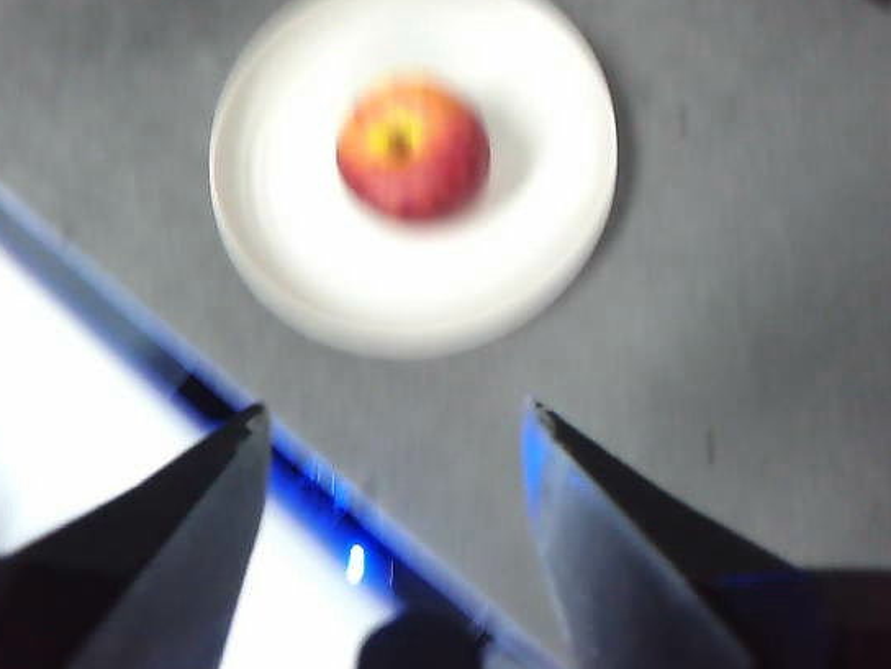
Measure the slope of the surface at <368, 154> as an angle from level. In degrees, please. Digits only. 11
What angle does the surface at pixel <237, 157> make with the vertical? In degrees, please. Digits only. 54
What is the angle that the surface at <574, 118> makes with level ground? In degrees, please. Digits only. 25
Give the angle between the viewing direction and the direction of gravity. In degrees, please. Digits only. 7
